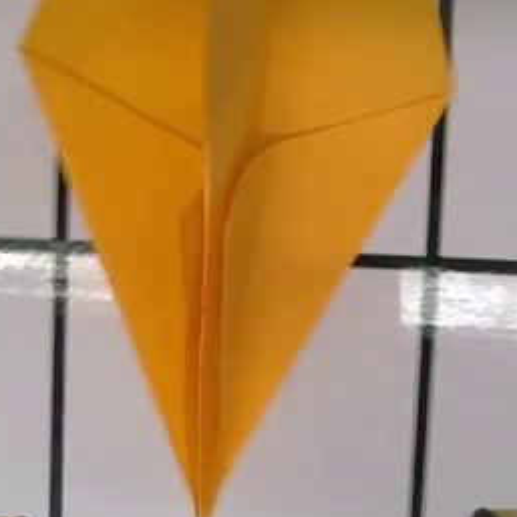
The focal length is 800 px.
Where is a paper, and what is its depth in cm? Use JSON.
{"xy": [236, 57], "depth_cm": 18.7}
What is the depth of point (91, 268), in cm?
21.7
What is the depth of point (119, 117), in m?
0.212
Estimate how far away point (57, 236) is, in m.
0.217
